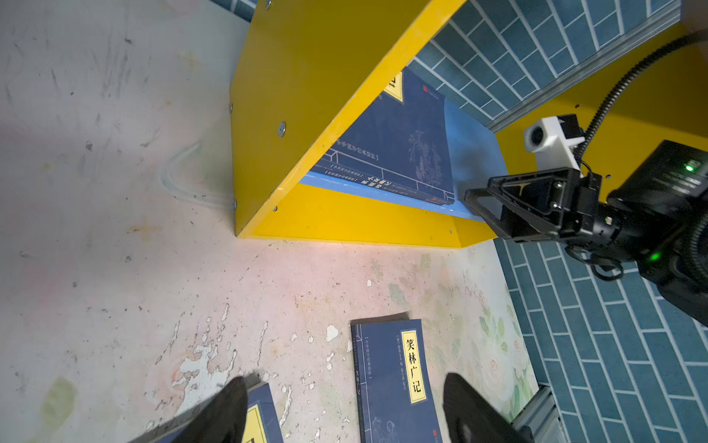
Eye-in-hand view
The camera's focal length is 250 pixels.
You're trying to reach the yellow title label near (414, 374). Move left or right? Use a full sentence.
To center on the yellow title label near (414, 374), the arm must translate right.
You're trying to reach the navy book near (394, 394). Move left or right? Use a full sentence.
To center on the navy book near (394, 394), the arm must translate right.
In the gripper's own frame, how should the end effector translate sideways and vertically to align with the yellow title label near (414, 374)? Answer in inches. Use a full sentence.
To center the yellow title label near (414, 374) on the tool axis, the gripper moves 4.3 inches right and 9.6 inches down.
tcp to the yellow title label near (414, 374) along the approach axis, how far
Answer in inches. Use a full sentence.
The approach depth from the fingertips to the yellow title label near (414, 374) is about 7.4 inches.
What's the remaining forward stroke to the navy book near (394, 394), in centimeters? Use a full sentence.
The axial distance from the jaws to the navy book near (394, 394) is 15.7 centimeters.
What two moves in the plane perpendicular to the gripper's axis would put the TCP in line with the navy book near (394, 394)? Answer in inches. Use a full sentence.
To line the gripper up with the navy book near (394, 394) in its own frame, it should move 2.9 inches right and 9.5 inches down.
